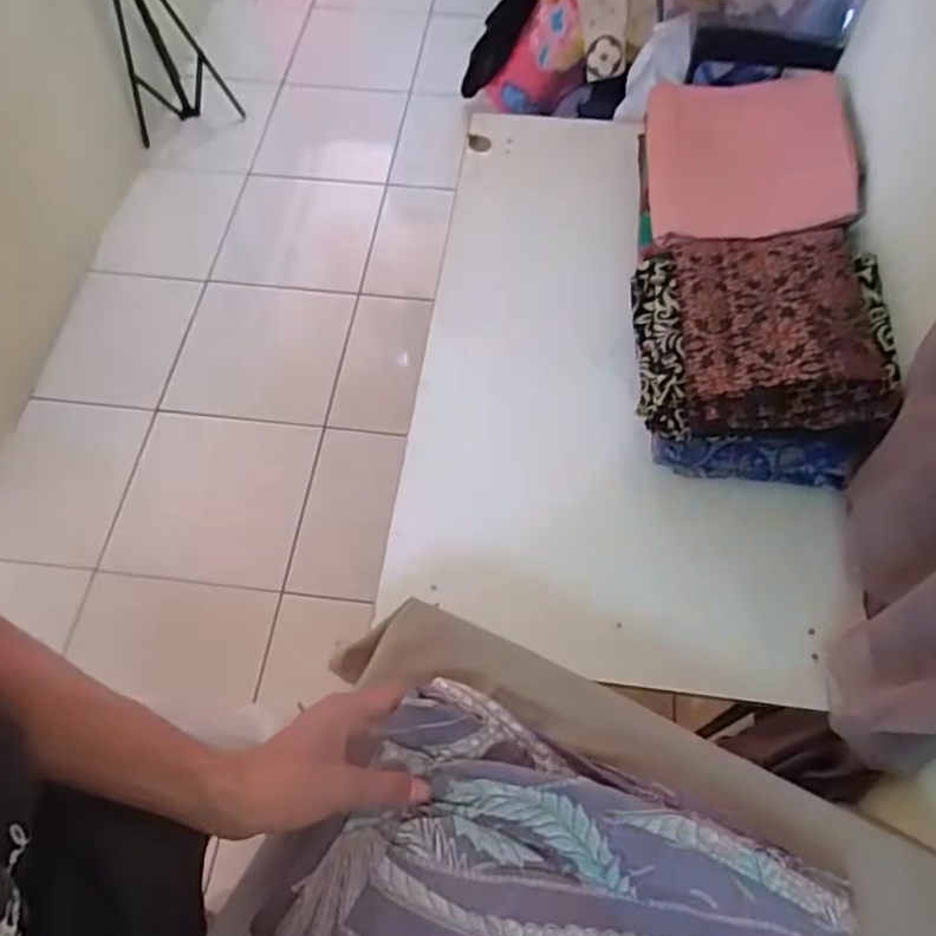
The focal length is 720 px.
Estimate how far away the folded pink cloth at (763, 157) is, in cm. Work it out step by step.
Opposite edges: (642, 157), (858, 157)
Actual size ≈ 27.5 cm
Size in pixels = 858 − 642 = 216 px
Depth = focal length × actual size / size in pixels = 720 × 27.5 / 216 = 91.7 cm
